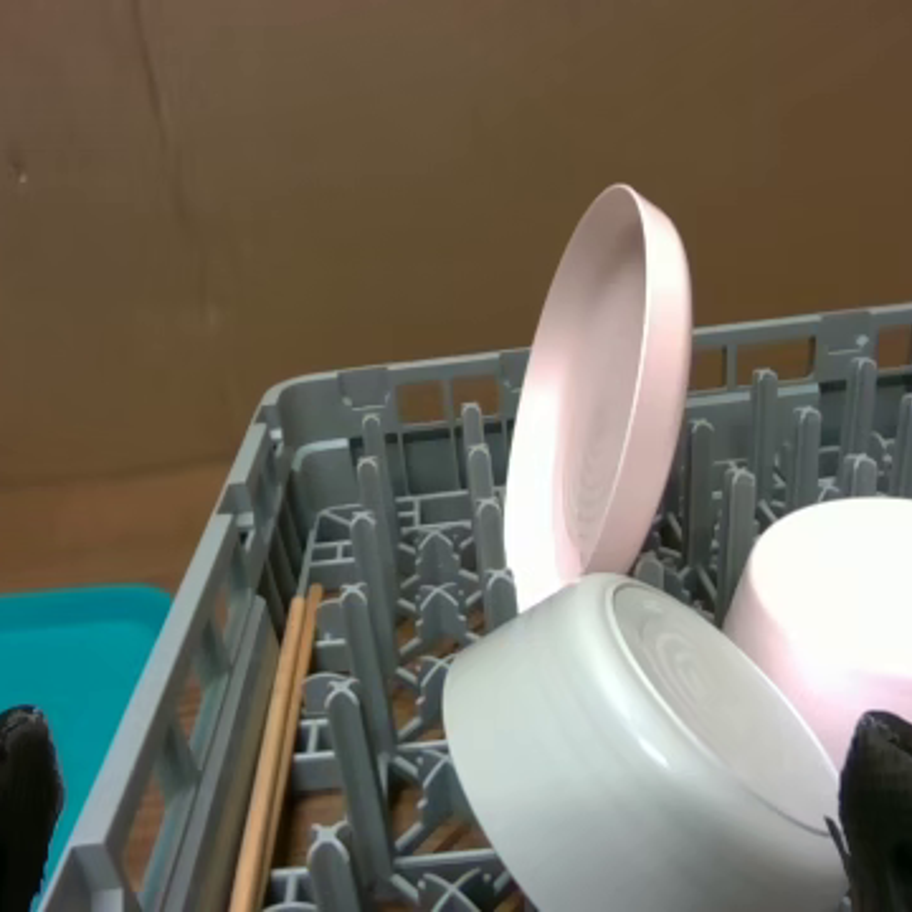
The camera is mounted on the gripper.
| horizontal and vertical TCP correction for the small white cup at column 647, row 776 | right: 4.3 centimeters, down: 6.5 centimeters |
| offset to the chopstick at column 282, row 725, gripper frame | left: 6.7 centimeters, down: 16.5 centimeters, forward: 18.2 centimeters |
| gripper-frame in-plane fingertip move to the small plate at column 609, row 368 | right: 6.9 centimeters, down: 4.4 centimeters |
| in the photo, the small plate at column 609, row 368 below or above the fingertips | above |
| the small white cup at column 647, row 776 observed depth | 17.6 centimeters |
